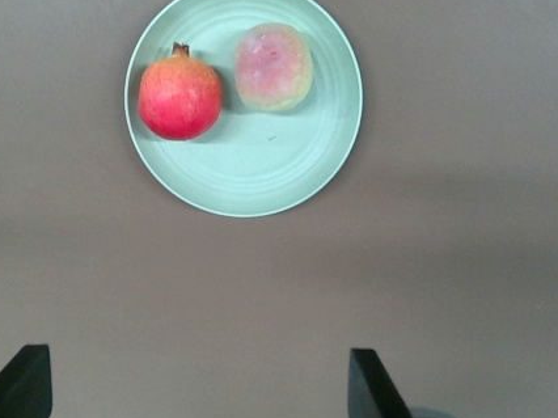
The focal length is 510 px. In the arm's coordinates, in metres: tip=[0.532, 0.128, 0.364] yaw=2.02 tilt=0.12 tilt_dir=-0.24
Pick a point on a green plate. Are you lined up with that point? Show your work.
Green plate: pixel (258, 163)
Going straight down, the gripper lands at: (250, 160)
Error right in the image: about 0.009 m
Error up in the image: about -0.003 m
Image right, in the arm's axes = (cos(yaw), sin(yaw)) = (cos(2.02), sin(2.02)) = (-0.434, 0.901)
Image up, in the arm's axes = (-sin(yaw), cos(yaw)) = (-0.901, -0.434)
Move = error right * image right + error up * image up = 0.009 * (-0.434, 0.901) + (-0.003) * (-0.901, -0.434) = (-0.001, 0.009) m
Goal = tip + move = (0.532, 0.128) + (-0.001, 0.009) = (0.531, 0.137) m
Length of the move = sqrt((-0.001)^2 + 0.009^2) = 0.009 m
Lined up (within 0.02 m)? 0.009 < 0.02, so yes
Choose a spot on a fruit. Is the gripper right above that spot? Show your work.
Fruit: pixel (180, 93)
Going straight down, the gripper lands at: (250, 160)
Error right in the image: about -0.056 m
Error up in the image: about 0.071 m
Image right, in the arm's axes = (cos(yaw), sin(yaw)) = (cos(2.02), sin(2.02)) = (-0.434, 0.901)
Image up, in the arm's axes = (-sin(yaw), cos(yaw)) = (-0.901, -0.434)
Move = error right * image right + error up * image up = -0.056 * (-0.434, 0.901) + 0.071 * (-0.901, -0.434) = (-0.040, -0.081) m
Goal = tip + move = (0.532, 0.128) + (-0.040, -0.081) = (0.492, 0.047) m
Length of the move = sqrt((-0.040)^2 + (-0.081)^2) = 0.090 m
Lined up (within 0.02 m)? 0.090 >= 0.02, so no
